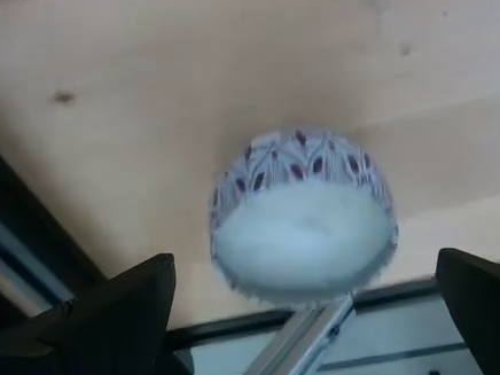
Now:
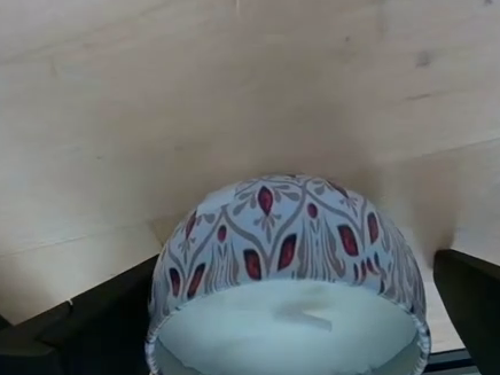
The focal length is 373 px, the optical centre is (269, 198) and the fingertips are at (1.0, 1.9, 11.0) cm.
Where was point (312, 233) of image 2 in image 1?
[332, 157]
